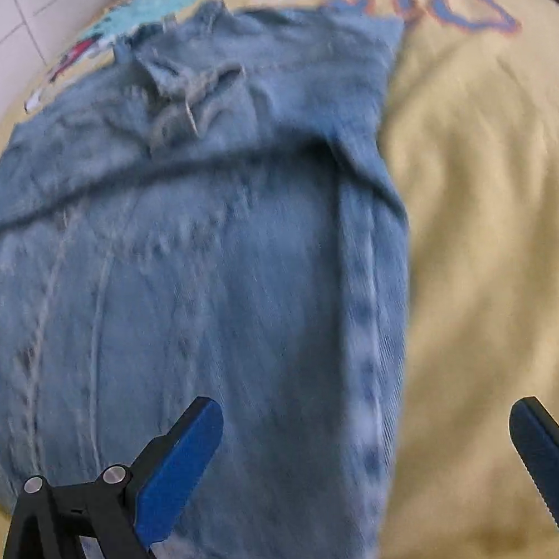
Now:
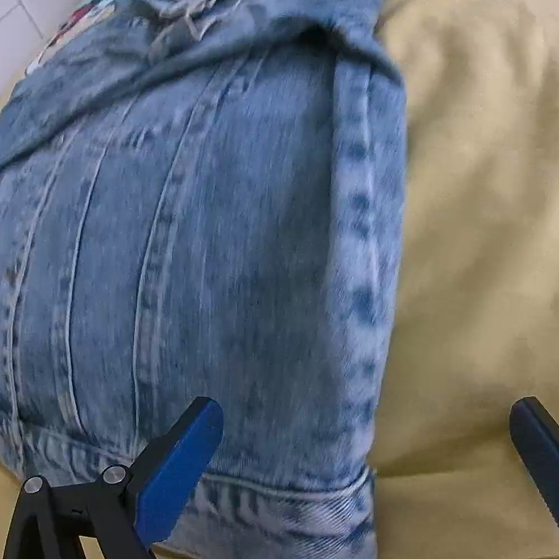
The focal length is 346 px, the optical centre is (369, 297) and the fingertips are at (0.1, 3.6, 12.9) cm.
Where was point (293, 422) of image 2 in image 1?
[313, 537]
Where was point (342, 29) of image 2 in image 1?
[345, 145]
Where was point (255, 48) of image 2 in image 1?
[259, 154]
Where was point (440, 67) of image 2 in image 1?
[442, 186]
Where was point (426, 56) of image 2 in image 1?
[428, 171]
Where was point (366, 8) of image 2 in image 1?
[369, 111]
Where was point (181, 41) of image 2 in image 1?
[183, 134]
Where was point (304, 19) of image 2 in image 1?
[308, 129]
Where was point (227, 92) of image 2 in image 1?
[232, 208]
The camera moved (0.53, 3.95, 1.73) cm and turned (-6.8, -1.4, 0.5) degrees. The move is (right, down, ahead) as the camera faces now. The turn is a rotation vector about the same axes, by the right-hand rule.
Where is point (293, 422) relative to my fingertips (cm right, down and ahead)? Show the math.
Match in image 1: (313, 537)
Lens distortion: too large to triangulate
Depth: about 9.4 cm
Right of the camera: about -2.2 cm
Down from the camera: about 3.6 cm
Offset = (right, down, depth) - fingertips = (-2.2, 3.6, 9.4) - (0.1, 3.6, 12.9) = (-2.3, 0.0, -3.5) cm
Between the fingers? maybe
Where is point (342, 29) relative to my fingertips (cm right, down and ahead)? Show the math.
Match in image 1: (345, 145)
Lens distortion: too large to triangulate
Depth: about 13.8 cm
Right of the camera: about -1.4 cm
Down from the camera: about -13.8 cm
Offset = (right, down, depth) - fingertips = (-1.4, -13.8, 13.8) - (0.1, 3.6, 12.9) = (-1.5, -17.4, 0.9) cm
Between the fingers? no
